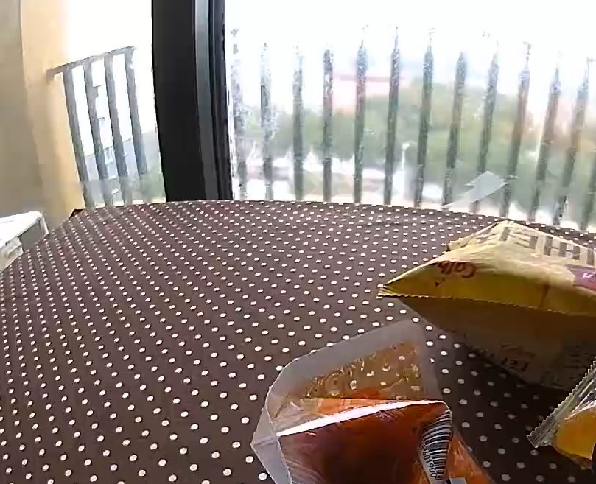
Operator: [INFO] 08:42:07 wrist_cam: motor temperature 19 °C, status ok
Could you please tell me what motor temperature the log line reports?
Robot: 19 °C
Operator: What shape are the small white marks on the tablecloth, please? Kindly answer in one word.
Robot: Round
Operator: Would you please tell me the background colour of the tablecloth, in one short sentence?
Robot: The tablecloth is dark brown.
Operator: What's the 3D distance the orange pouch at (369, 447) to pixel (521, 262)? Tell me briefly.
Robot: Just about 5.3 inches.
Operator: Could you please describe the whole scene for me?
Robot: A table with a dotted cloth stands by a window, with several packets resting on its right side. One is a puffed-up yellow bag, and another is a partly clear pouch with orange colouring. Outside the window there is a railing, with blurry greenery beyond it.
